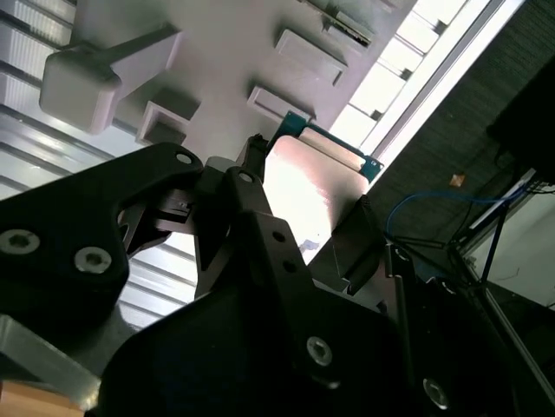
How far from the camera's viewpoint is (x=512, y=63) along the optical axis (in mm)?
977

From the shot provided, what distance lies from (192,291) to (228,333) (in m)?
0.384

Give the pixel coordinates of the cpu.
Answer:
(314, 178)

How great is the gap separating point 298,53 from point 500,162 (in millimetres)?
1157

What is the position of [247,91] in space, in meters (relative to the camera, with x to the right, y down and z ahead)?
(-0.024, -0.095, 0.283)

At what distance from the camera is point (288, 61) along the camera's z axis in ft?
0.879

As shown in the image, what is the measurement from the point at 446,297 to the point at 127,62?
0.184 metres

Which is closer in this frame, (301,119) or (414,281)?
(414,281)

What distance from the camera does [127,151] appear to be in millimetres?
325

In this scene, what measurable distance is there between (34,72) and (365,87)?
0.278 metres

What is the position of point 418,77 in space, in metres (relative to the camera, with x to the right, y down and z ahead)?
(0.116, -0.106, 0.280)

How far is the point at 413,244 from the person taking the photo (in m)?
1.322

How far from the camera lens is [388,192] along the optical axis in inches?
48.67

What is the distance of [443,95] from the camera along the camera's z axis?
0.286m

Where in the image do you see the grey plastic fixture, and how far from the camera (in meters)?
[218, 52], 0.267 meters

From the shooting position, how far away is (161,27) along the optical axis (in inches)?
10.17

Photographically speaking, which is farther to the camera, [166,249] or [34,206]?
[166,249]

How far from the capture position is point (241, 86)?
0.920ft

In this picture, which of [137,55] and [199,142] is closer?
[137,55]
